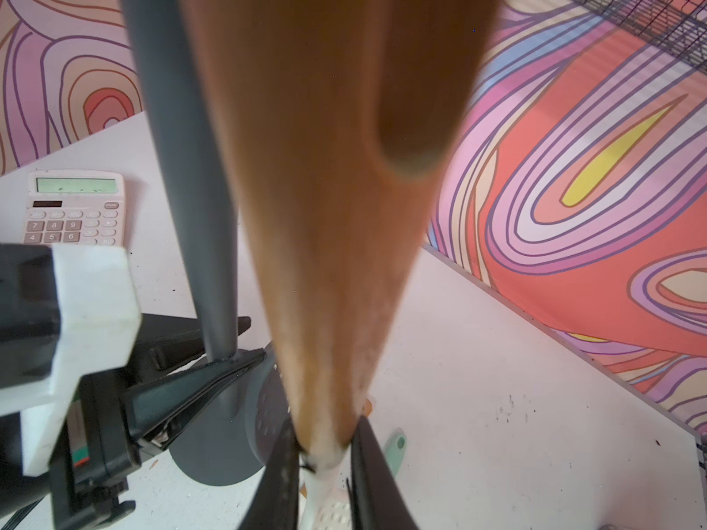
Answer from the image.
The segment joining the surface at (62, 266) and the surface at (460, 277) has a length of 58 cm.
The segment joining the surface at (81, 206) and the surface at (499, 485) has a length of 67 cm.
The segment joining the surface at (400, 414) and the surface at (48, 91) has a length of 73 cm.
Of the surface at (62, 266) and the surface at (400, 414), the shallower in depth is the surface at (62, 266).
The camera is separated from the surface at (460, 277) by 58 cm.
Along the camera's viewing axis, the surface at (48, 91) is 44 cm out.
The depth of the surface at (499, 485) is 42 cm.
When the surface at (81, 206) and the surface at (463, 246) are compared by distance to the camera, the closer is the surface at (81, 206).
